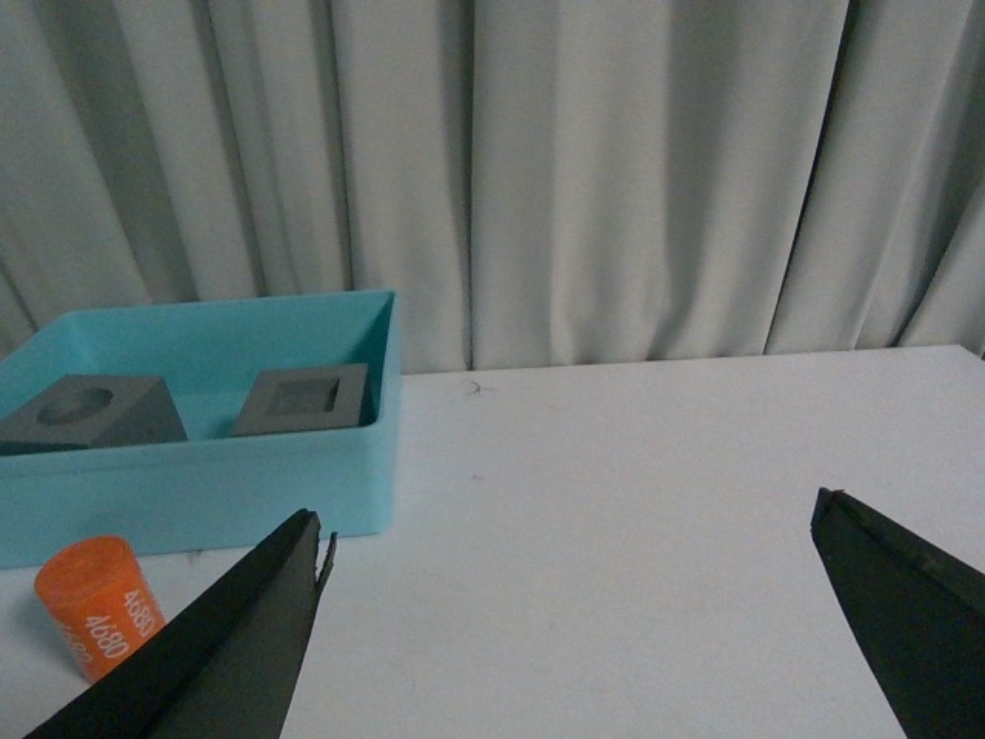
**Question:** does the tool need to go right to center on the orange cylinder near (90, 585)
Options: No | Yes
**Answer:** No

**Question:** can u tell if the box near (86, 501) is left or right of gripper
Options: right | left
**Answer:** left

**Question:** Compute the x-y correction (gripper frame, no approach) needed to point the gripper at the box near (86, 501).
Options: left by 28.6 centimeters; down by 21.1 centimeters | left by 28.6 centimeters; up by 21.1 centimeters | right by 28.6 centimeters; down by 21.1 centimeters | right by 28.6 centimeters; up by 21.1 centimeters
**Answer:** left by 28.6 centimeters; down by 21.1 centimeters

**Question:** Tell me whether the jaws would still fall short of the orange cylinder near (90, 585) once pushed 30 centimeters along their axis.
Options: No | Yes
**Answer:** No

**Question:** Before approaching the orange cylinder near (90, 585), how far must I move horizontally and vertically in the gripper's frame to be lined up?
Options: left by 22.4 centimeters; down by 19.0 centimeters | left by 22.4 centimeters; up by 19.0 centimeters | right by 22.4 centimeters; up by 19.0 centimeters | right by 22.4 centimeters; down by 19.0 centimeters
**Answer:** left by 22.4 centimeters; down by 19.0 centimeters

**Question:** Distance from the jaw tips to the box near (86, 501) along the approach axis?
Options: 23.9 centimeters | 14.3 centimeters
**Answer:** 23.9 centimeters

